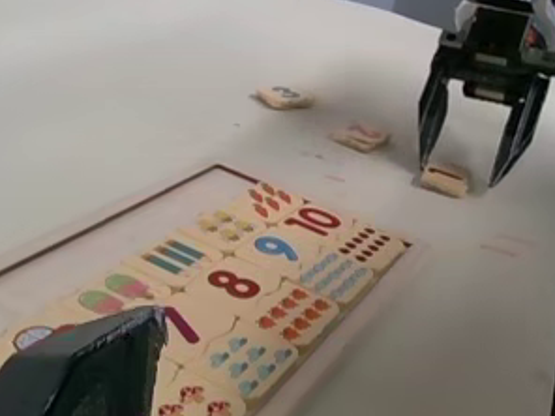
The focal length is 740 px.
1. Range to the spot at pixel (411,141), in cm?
49 cm.
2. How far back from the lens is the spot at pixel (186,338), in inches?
10 in.
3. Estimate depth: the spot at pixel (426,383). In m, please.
0.27 m.
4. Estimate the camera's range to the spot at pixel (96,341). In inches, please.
3 in.
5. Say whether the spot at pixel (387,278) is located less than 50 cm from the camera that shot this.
Yes.
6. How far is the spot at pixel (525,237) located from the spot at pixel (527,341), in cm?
10 cm.
